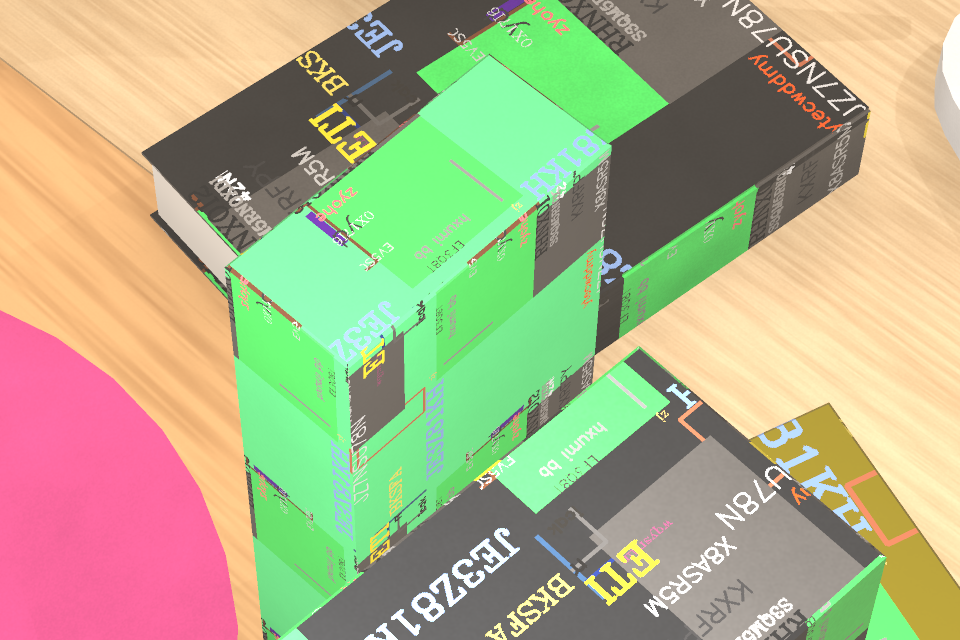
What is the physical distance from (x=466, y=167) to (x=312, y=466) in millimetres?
79

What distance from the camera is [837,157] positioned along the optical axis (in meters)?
0.860

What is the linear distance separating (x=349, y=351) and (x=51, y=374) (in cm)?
21.0

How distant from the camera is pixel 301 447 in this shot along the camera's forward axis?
67.1cm

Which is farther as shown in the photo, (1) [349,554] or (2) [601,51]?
(2) [601,51]

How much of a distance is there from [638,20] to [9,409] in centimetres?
21.8

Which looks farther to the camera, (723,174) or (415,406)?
(723,174)

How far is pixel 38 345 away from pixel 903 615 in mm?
296

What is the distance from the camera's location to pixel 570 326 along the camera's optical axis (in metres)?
0.704

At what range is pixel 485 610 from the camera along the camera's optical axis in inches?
18.42

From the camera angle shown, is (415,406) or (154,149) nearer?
(415,406)

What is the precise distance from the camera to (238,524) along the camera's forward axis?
0.810 metres

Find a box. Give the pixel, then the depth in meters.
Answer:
(412,328), 0.635 meters

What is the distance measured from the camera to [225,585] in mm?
774

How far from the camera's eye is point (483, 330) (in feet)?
2.182

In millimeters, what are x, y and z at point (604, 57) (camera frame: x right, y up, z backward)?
(37, 77, -862)

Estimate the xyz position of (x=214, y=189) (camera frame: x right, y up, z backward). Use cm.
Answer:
(-7.5, 3.7, -83.3)

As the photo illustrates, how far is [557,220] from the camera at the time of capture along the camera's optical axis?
659mm
